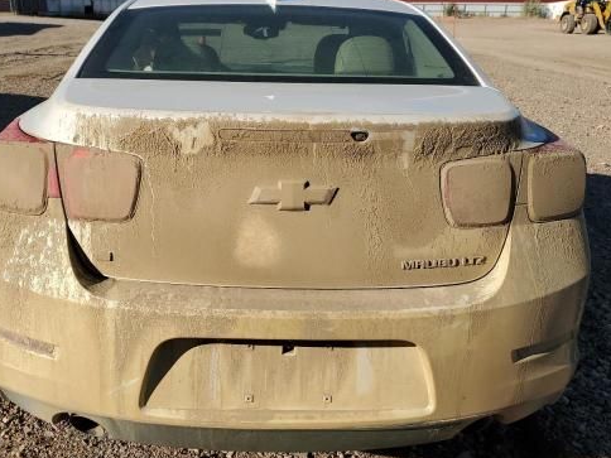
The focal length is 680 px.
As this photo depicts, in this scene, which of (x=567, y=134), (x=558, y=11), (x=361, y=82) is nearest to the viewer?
(x=361, y=82)

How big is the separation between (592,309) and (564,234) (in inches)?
69.9

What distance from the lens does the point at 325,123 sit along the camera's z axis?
70.1 inches

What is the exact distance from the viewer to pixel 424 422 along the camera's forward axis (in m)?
1.90

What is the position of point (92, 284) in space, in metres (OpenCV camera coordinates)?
(-0.58, 0.15, 1.81)

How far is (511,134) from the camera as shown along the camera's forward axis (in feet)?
6.31

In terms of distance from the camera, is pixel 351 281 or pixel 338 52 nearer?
pixel 351 281

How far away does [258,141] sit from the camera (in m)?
1.77

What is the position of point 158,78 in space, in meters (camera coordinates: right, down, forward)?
(-0.49, -0.50, 2.23)

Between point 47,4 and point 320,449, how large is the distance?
5506 cm

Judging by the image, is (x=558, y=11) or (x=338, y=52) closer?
(x=338, y=52)

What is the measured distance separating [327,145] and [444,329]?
0.58m

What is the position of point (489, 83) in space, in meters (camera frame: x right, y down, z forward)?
(0.65, -0.51, 2.42)

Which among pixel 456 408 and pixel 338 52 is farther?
pixel 338 52

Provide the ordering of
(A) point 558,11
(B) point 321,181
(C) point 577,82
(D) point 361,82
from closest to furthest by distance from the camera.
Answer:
(B) point 321,181
(D) point 361,82
(C) point 577,82
(A) point 558,11

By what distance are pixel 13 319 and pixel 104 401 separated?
1.14 ft

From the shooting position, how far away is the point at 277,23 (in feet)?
9.30

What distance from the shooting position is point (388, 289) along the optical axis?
6.14 feet

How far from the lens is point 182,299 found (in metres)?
1.79

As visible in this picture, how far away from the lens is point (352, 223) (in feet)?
6.01

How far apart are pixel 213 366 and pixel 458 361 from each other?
66cm

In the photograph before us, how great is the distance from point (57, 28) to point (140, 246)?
32307 millimetres

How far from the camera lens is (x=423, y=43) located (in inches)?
110
